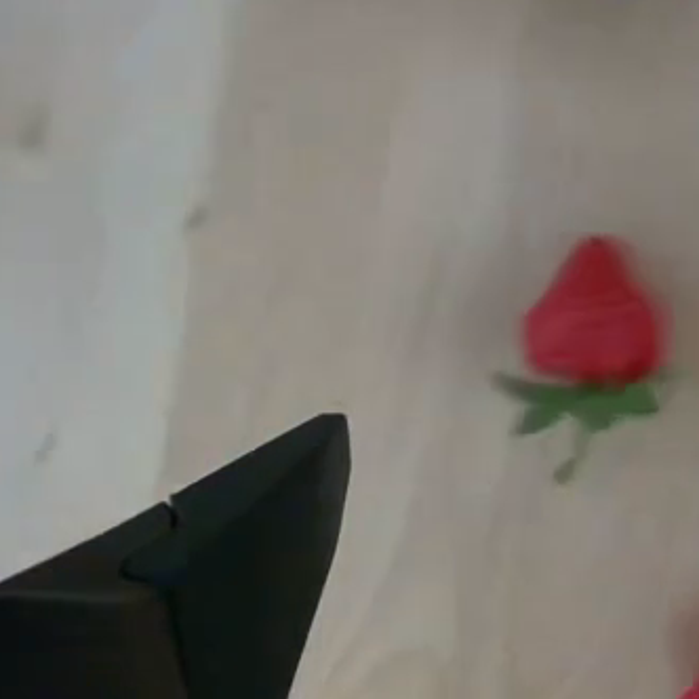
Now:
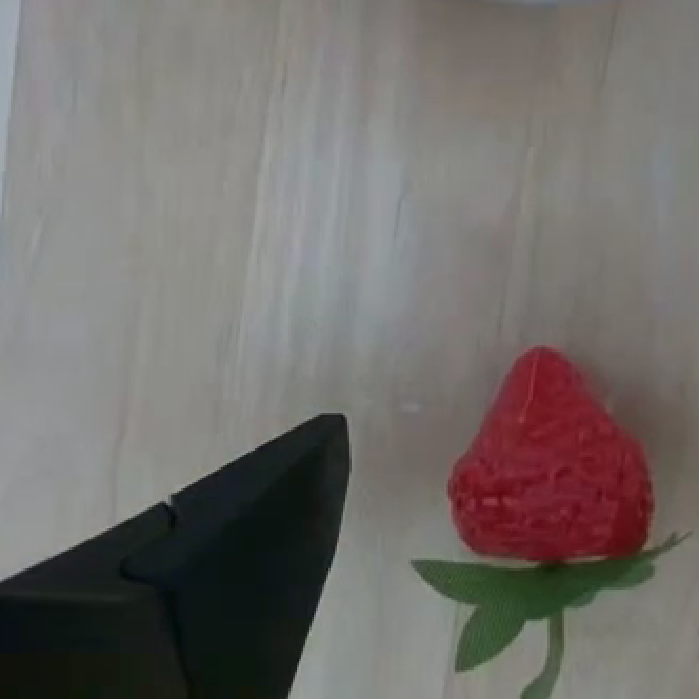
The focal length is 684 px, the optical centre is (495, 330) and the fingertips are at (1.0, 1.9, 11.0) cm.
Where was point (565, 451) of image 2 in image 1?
[601, 308]
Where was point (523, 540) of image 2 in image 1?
[566, 363]
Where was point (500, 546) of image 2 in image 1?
[550, 366]
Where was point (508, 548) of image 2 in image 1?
[555, 368]
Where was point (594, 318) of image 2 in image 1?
[637, 221]
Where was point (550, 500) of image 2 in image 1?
[588, 339]
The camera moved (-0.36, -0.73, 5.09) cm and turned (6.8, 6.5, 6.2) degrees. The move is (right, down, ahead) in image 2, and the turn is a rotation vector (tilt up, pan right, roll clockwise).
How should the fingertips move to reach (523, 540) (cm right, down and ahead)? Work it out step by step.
Match in image 1: (566, 363)
Lens distortion: small
With the camera's turn undone = (566, 363) rotated by (-6.8, -6.5, -6.2) degrees = (496, 441)
Parallax in y = 441 − 540 = -99 px
Pixels from centre = 441 − 330 = 111 px
Depth = (focal length × move down − pixels from centre × move ahead) / parallax = (684 × (-0.73) − 111 × 5.09) / (-99) = (-499.32 − 564.99) / (-99) = -1064.31 / (-99) = 10.8 cm
Right of the camera = (x − centre x) × depth / focal length = (523 − 495) × 10.8 / 684 = 0.4 cm
Down from the camera = (y − centre y) × depth / focal length = (540 − 330) × 10.8 / 684 = 3.3 cm
Offset = (right, down, depth) − fingertips = (0.4, 3.3, 10.8) − (1.0, 1.9, 11.0) = (-0.6, 1.4, -0.2) cm
Between the fingers? maybe
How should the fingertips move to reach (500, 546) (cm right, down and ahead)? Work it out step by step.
Match in image 1: (550, 366)
Lens distortion: small
With the camera's turn undone = (550, 366) rotated by (-6.8, -6.5, -6.2) degrees = (481, 446)
Parallax in y = 446 − 546 = -100 px
Pixels from centre = 446 − 330 = 116 px
Depth = (focal length × move down − pixels from centre × move ahead) / parallax = (684 × (-0.73) − 116 × 5.09) / (-100) = (-499.32 − 590.44) / (-100) = -1089.76 / (-100) = 10.9 cm
Right of the camera = (x − centre x) × depth / focal length = (500 − 495) × 10.9 / 684 = 0.1 cm
Down from the camera = (y − centre y) × depth / focal length = (546 − 330) × 10.9 / 684 = 3.4 cm
Offset = (right, down, depth) − fingertips = (0.1, 3.4, 10.9) − (1.0, 1.9, 11.0) = (-0.9, 1.5, -0.1) cm
Between the fingers? maybe
